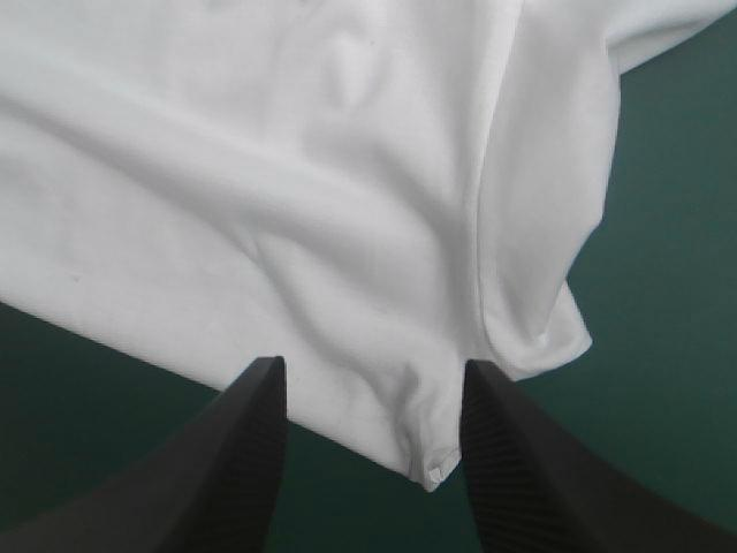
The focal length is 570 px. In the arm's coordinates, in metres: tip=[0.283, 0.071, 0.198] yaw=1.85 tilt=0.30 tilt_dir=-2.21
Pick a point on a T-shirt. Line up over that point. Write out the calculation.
T-shirt: at (289, 173)
Going straight down, the gripper lands at: (421, 293)
Offset right in the image ≈ -0.059 m
Offset up in the image ≈ 0.048 m
Image right, in the arm's axes = (cos(yaw), sin(yaw)) = (cos(1.85), sin(1.85)) = (-0.276, 0.961)
Image up, in the arm's axes = (-sin(yaw), cos(yaw)) = (-0.961, -0.276)
Move = offset right × image right + offset up × image up = -0.059 × (-0.276, 0.961) + 0.048 × (-0.961, -0.276) = (-0.030, -0.070) m
New position = tip + move = (0.283, 0.071) + (-0.030, -0.070) = (0.253, 0.001) m
Length of the move = √((-0.030)² + (-0.070)²) = 0.076 m
Lined up to begin with (within 0.02 m)? 0.076 ≥ 0.02, so no
